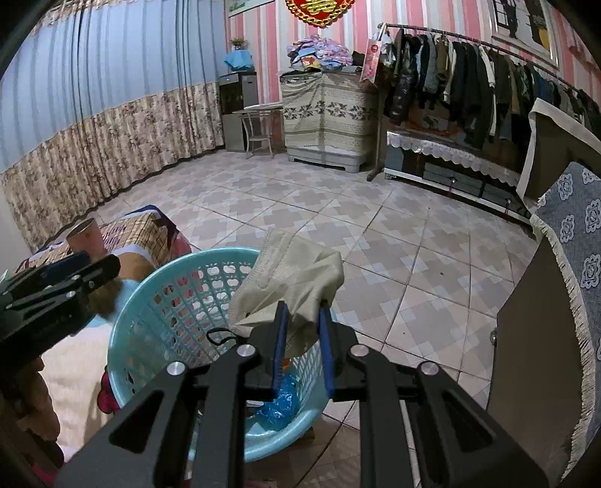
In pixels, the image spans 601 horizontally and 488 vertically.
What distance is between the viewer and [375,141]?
1.882m

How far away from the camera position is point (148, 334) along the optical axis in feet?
0.768

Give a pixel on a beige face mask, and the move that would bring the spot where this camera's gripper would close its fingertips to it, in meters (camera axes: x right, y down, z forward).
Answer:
(293, 277), offset (-0.006, -0.018, 0.009)

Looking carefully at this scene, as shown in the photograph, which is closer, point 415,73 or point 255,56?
point 415,73

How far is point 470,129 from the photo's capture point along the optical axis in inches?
43.59

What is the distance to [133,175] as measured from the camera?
201.6 cm

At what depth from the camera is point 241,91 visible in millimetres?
2194

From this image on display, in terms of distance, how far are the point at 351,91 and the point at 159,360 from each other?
6.308 feet

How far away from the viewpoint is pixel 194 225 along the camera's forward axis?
1.316m

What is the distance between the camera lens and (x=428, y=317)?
0.758 m

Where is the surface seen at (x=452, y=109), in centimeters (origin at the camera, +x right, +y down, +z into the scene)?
(111.4, -101.2, 121.6)

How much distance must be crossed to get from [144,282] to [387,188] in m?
1.721

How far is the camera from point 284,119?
194.6cm

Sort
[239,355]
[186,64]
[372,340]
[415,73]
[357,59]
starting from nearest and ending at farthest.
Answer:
[239,355], [372,340], [415,73], [357,59], [186,64]

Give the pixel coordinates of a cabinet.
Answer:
[533,338]

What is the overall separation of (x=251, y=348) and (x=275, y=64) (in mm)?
2921

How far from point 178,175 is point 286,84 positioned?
142.8 cm

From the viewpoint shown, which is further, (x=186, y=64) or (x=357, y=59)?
(x=186, y=64)

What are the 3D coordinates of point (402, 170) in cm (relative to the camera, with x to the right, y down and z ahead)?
(83.2, -62.6, 170.8)
